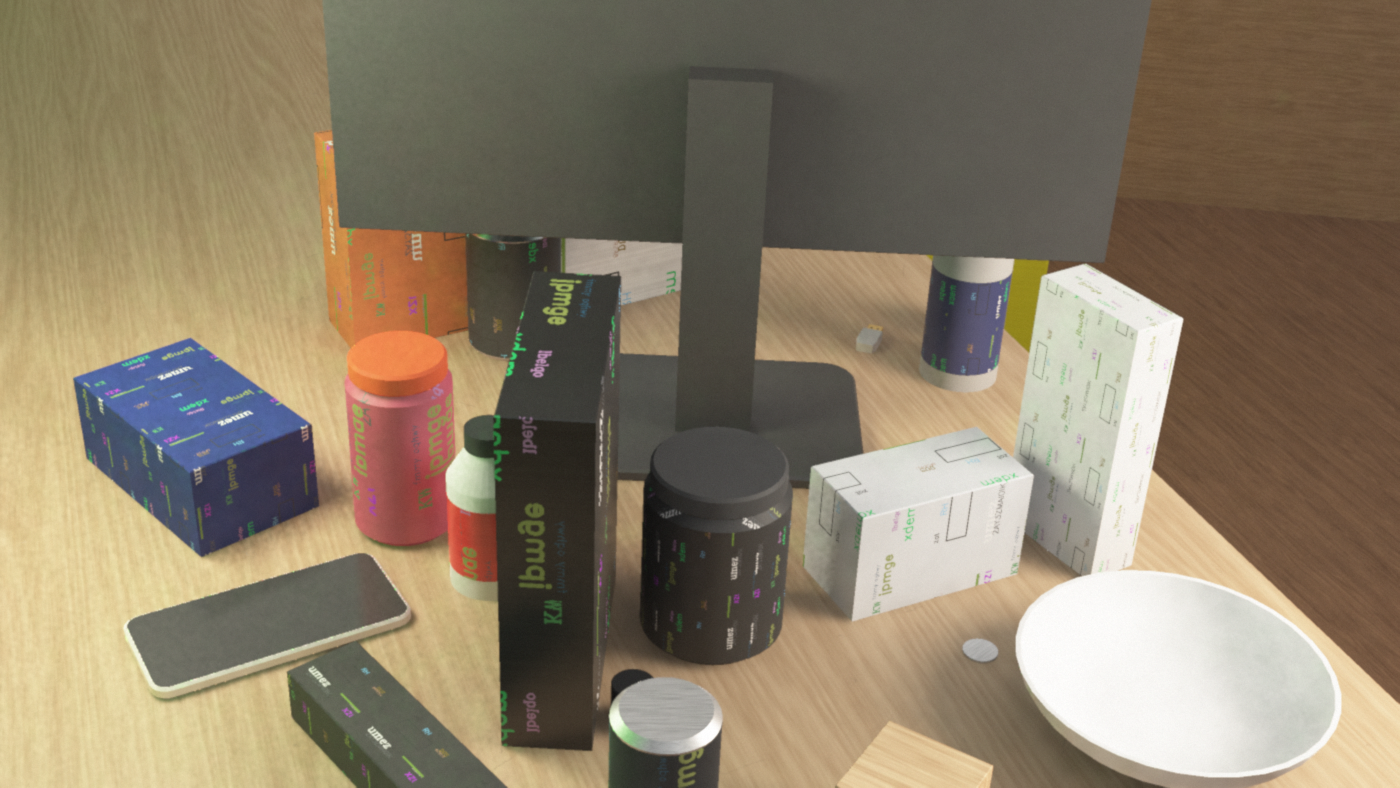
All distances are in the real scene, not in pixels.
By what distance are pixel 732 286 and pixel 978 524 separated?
242 mm

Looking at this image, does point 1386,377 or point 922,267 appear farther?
point 1386,377

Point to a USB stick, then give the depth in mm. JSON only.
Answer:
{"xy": [869, 339], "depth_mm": 1376}

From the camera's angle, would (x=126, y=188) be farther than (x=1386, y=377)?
No

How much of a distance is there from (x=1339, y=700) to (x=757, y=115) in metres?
0.506

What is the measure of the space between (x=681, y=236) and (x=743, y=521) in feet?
0.933

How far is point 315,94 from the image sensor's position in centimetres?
182.1

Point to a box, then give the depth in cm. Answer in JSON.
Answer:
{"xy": [197, 444], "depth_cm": 109.5}

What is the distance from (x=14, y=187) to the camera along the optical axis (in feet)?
5.198

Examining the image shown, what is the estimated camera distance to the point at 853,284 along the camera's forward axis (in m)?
1.482

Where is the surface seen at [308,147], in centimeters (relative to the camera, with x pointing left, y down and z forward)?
(39.1, -24.6, 169.5)

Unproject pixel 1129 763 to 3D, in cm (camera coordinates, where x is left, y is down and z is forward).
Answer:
(-23.1, 19.9, 91.2)

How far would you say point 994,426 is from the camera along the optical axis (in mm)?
1285

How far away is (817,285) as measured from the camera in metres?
1.477

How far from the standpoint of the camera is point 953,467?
108.5 cm

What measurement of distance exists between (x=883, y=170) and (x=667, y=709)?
49.6 cm

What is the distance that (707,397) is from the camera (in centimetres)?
122.6

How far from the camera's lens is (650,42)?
1119 mm

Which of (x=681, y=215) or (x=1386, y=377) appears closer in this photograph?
(x=681, y=215)
